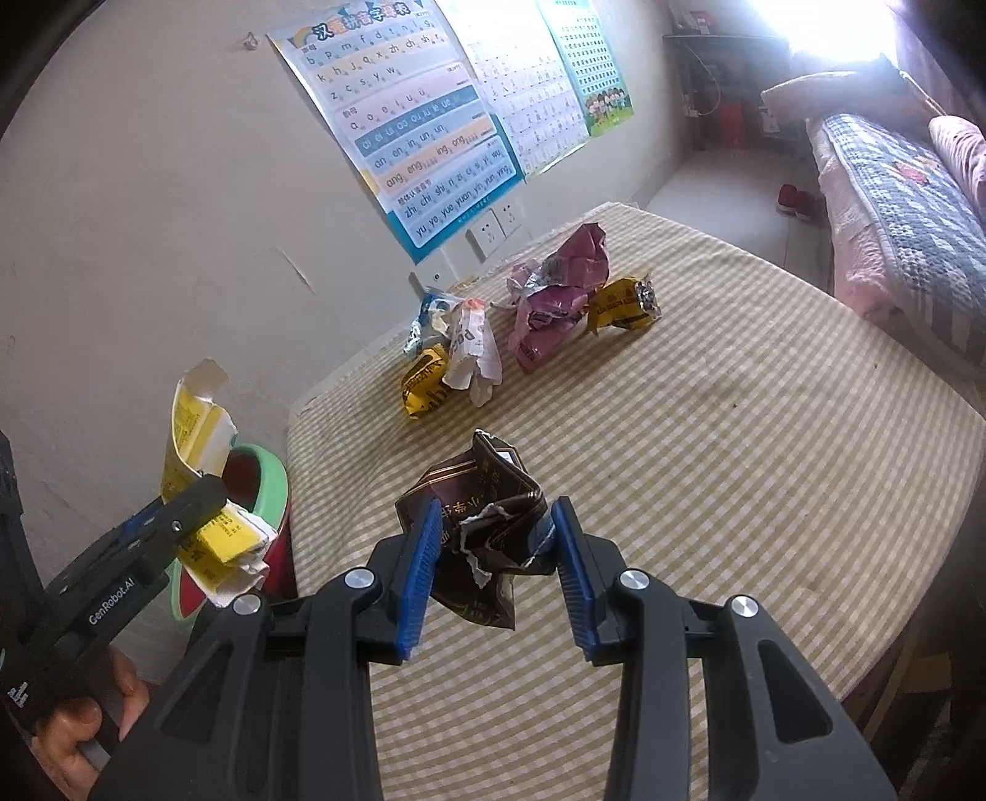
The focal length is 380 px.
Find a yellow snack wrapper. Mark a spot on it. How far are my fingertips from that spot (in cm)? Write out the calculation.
Where the fingertips would meet: pixel (496, 520), depth ≈ 12.9 cm
Yellow snack wrapper: pixel (423, 390), depth ≈ 31.9 cm
Ahead = object depth - fingertip depth = 31.9 - 12.9 = 19.0 cm
Right of the fingertips ≈ -6.1 cm
Down from the fingertips ≈ -5.8 cm
Straight-line distance = √(ahead² + right² + down²) = √(19.0² + (-6.1)² + (-5.8)²) = 20.8 cm
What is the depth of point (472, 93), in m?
0.618
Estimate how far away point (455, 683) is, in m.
0.187
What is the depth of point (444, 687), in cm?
18.8
